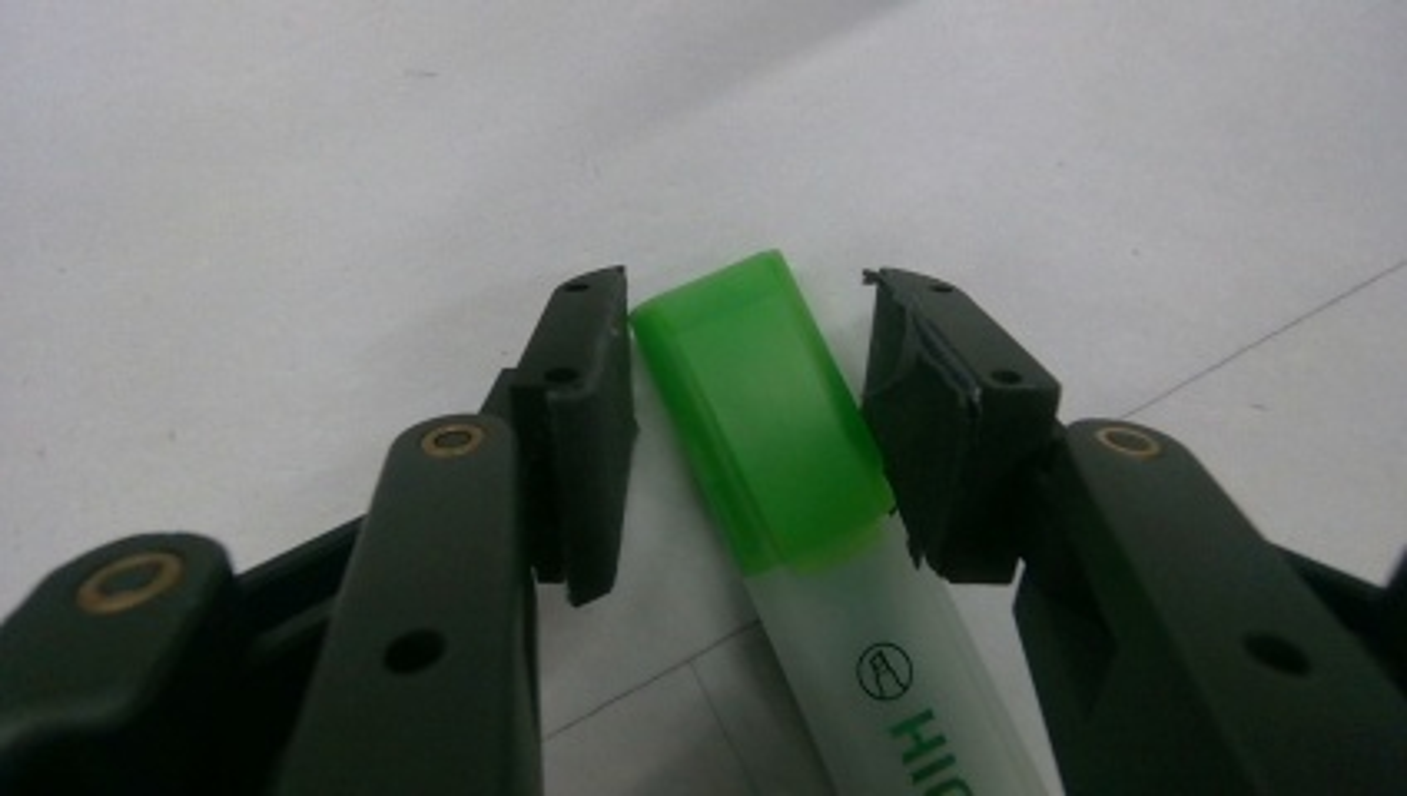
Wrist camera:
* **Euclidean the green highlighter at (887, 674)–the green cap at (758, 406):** 3.8 cm
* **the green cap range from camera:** 9.5 cm
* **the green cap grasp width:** 2.3 cm
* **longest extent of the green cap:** 4.1 cm
